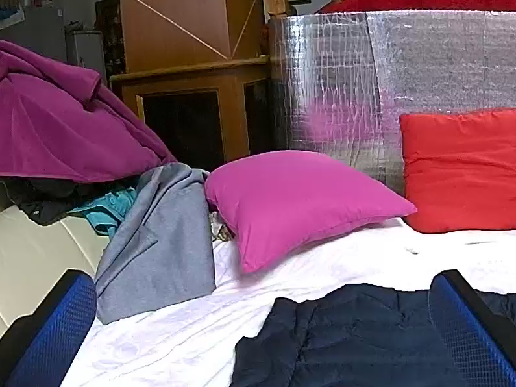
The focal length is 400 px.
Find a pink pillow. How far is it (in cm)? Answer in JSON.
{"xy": [297, 199], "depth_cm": 79.8}
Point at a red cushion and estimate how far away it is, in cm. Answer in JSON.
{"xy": [467, 162], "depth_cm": 101.6}
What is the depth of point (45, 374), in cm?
7.8
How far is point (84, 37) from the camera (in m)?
4.505
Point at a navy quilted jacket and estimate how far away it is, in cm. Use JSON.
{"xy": [357, 376], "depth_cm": 43.4}
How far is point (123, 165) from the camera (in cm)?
83.2
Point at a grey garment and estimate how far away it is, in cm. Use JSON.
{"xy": [161, 240], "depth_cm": 82.8}
